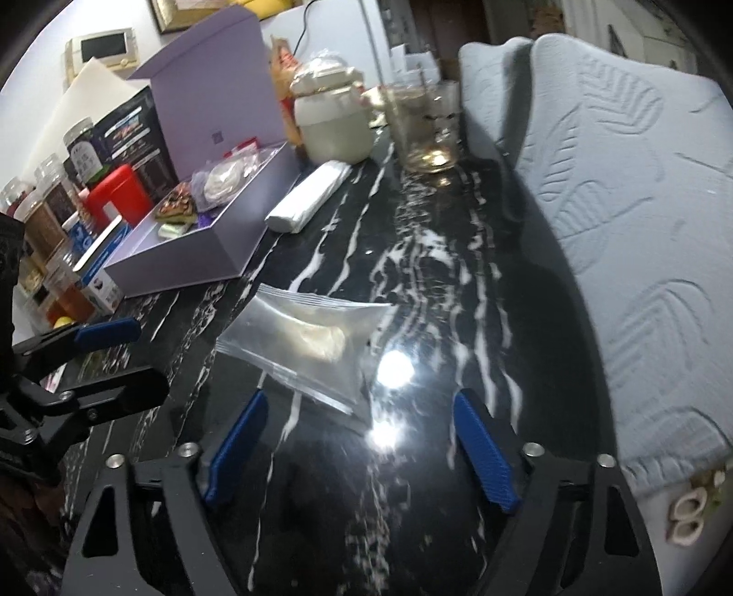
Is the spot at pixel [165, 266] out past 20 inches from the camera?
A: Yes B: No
B
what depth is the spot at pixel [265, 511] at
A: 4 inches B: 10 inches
A
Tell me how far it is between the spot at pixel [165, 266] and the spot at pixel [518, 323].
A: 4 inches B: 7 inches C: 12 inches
C
